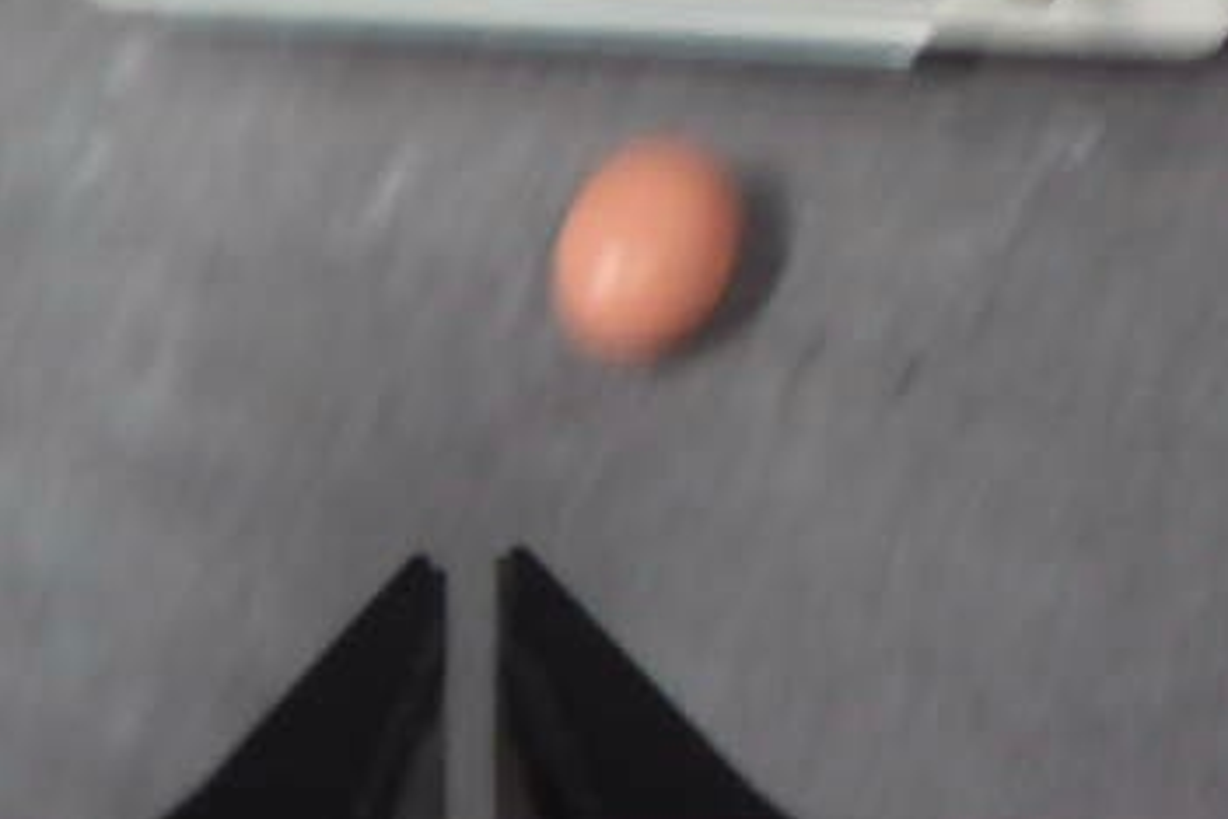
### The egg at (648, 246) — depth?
about 376 millimetres

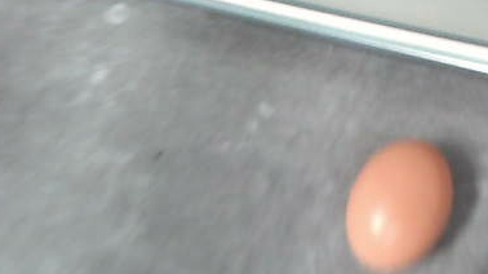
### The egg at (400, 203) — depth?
about 242 millimetres

